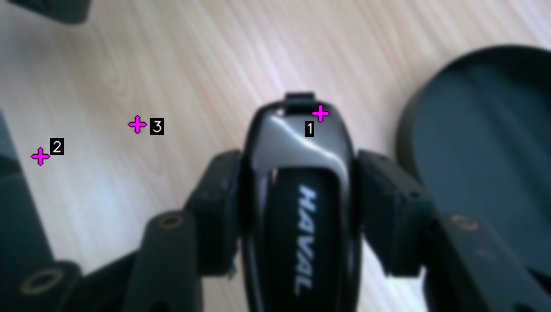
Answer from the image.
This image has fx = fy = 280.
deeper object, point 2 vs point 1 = Point 2.
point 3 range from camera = 23.5 cm.
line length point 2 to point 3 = 8.4 cm.
